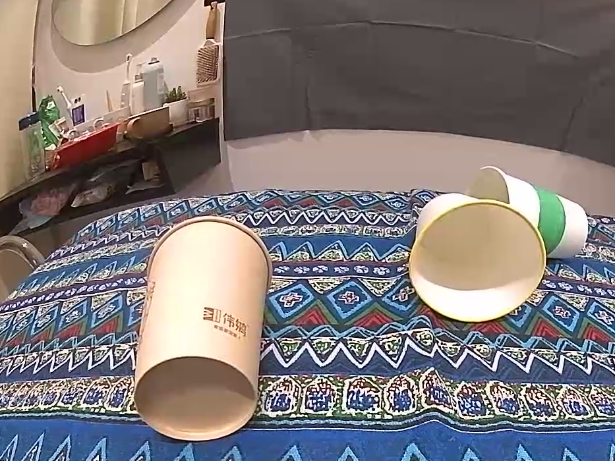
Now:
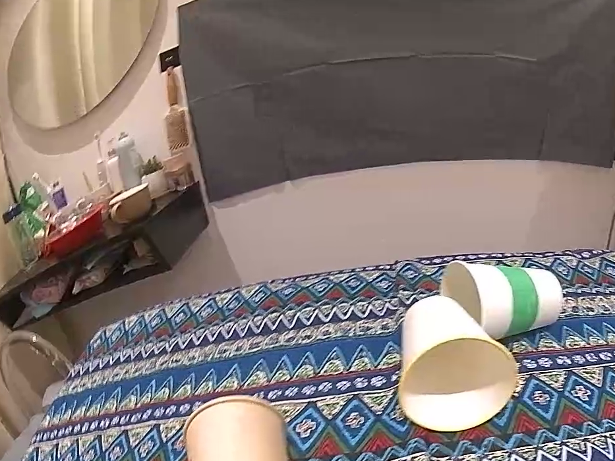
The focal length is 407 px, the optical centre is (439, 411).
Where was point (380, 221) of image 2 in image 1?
[391, 185]
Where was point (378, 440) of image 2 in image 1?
[374, 317]
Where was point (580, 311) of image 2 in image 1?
[600, 257]
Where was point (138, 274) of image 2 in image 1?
[141, 196]
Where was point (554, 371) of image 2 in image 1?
[574, 294]
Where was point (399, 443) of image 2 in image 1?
[400, 320]
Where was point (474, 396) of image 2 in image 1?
[489, 293]
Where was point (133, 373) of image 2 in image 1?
[114, 252]
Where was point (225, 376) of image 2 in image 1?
hidden
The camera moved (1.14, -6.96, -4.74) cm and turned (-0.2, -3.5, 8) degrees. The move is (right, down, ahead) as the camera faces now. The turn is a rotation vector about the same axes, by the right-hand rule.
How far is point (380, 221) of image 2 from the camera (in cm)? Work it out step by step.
In image 1: (391, 185)
Lens distortion: too large to triangulate
Depth by eye ≈ 102.0 cm
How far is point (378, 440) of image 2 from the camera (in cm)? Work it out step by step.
In image 1: (374, 317)
Lens distortion: small
With the camera's turn undone = (374, 317) rotated by (0.2, 3.5, -8) degrees = (387, 324)
Parallax in y = 324 - 440 = -116 px
Pixels from centre = 324 - 411 = -87 px
Depth = (focal length · move down - pixels from centre · move ahead) / parallax = (407 · (-6.96) - (-87) · (-4.74)) / (-116) = (-2832.72 - 412.38) / (-116) = -3245.1 / (-116) = 28.0 cm
